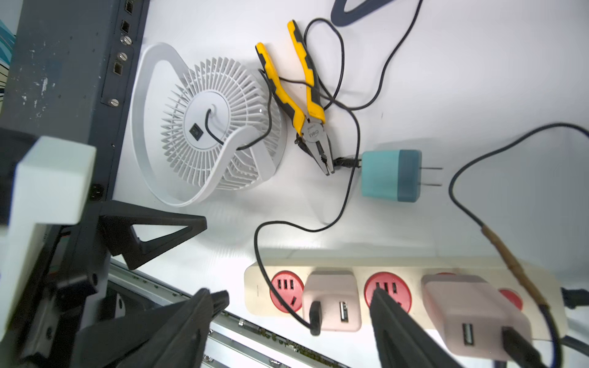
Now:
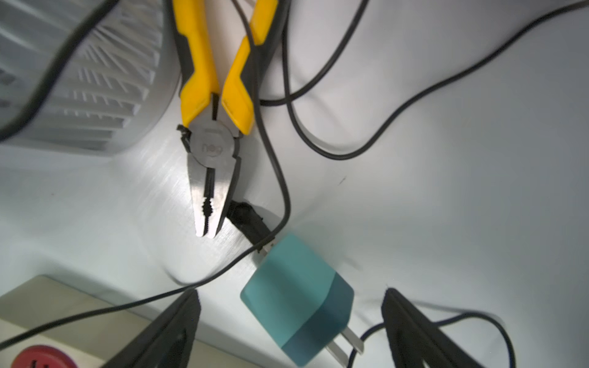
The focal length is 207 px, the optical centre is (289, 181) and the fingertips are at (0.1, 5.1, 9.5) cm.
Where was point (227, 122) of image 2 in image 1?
[315, 120]
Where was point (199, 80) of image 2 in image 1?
[298, 112]
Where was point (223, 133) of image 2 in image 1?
[315, 125]
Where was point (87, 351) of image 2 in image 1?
[302, 265]
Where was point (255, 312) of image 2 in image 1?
[372, 194]
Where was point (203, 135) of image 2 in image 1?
[308, 131]
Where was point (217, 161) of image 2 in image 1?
[318, 137]
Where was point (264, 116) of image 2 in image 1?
[327, 114]
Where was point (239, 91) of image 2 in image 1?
[314, 106]
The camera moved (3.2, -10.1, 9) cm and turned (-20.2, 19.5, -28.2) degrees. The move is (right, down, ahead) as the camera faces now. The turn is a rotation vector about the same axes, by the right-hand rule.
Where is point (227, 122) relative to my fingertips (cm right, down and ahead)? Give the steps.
Match in image 1: (315, 120)
Lens distortion: small
With the camera's turn undone = (315, 120) rotated by (20.2, -19.5, 28.2) degrees = (295, 37)
Parallax in y = 37 - 122 = -85 px
Pixels from centre = 37 - 181 = -144 px
Depth = (focal length · move down - pixels from centre · move ahead) / parallax = (207 · (-10.1) - (-144) · 9) / (-85) = (-2090.7 - (-1296)) / (-85) = -794.7 / (-85) = 9.3 cm
Right of the camera ≈ -2.8 cm
Down from the camera ≈ -2.4 cm
Offset = (right, down, depth) - fingertips = (-2.8, -2.4, 9.3) - (0.1, 5.1, 9.5) = (-2.9, -7.5, -0.2) cm
If I closed now, would that point be between the fingertips? no
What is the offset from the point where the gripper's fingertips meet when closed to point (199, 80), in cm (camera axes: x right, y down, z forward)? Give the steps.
Match in image 1: (298, 112)
Lens distortion: small, but non-square pixels can throw off triangulation
Estimated depth ≈ 9.3 cm
Right of the camera ≈ -4.1 cm
Down from the camera ≈ -4.3 cm
Offset = (right, down, depth) - fingertips = (-4.1, -4.3, 9.3) - (0.1, 5.1, 9.5) = (-4.2, -9.4, -0.2) cm
If I closed now, would that point be between the fingertips? no
